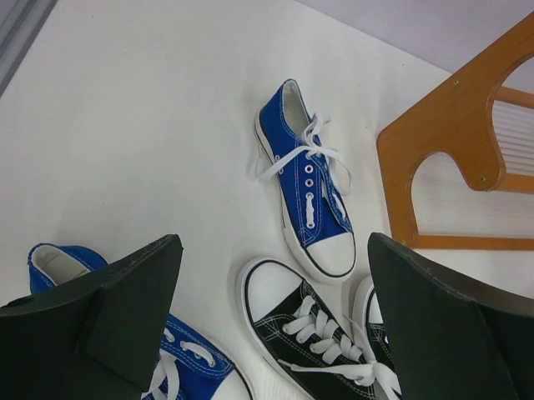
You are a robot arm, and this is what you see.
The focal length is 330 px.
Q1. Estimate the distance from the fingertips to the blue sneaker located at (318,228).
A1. 24.0 cm

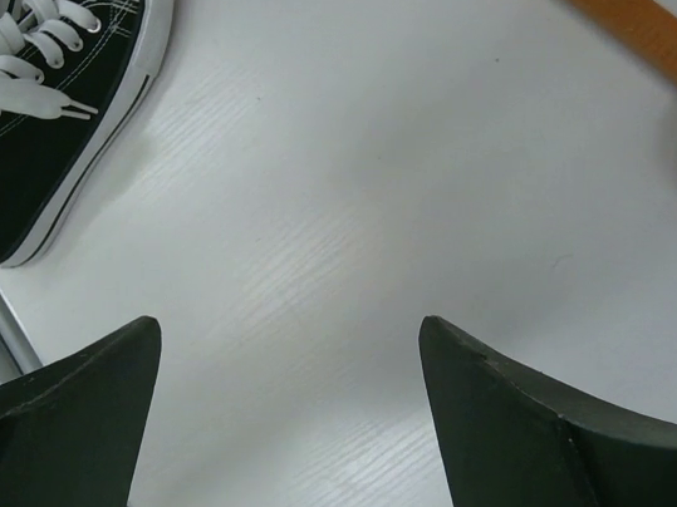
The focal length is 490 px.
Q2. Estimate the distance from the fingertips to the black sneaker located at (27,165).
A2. 24.5 cm

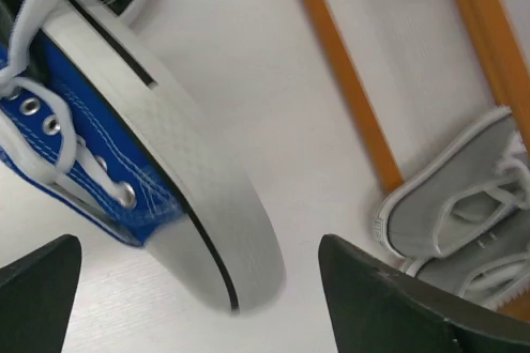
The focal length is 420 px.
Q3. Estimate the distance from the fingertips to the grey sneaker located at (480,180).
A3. 33.9 cm

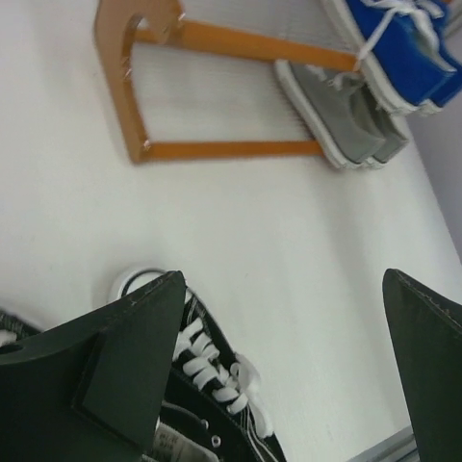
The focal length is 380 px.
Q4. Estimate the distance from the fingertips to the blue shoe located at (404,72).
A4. 38.1 cm

